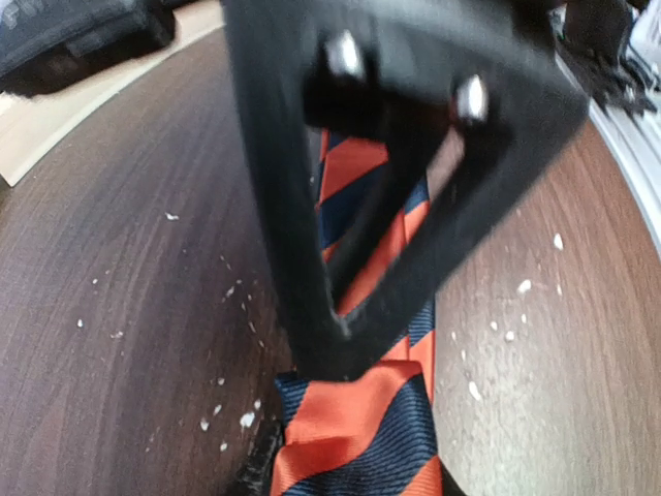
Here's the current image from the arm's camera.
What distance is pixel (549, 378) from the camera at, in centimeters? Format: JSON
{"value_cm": 10.4}

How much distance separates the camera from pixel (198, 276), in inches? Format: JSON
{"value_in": 5.3}

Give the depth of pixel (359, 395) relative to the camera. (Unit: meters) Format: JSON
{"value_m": 0.081}

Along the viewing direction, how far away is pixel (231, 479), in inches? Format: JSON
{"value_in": 3.6}

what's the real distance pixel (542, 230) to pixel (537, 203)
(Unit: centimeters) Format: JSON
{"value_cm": 1.7}

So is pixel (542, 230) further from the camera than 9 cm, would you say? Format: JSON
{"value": true}

